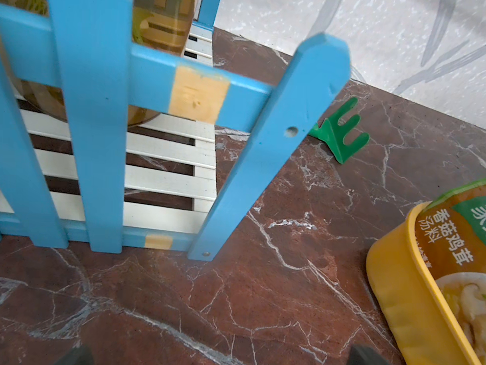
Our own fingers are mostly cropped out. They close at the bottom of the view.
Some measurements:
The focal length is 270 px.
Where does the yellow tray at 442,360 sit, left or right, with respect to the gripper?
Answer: In the photo, the yellow tray at 442,360 is found to the right of the gripper.
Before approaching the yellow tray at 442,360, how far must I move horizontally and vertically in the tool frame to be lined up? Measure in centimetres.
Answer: To center the yellow tray at 442,360 on the tool axis, the gripper moves 16.4 cm right and 9.4 cm down.
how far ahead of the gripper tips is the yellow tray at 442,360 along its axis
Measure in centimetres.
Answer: The axial distance from the jaws to the yellow tray at 442,360 is 6.6 cm.
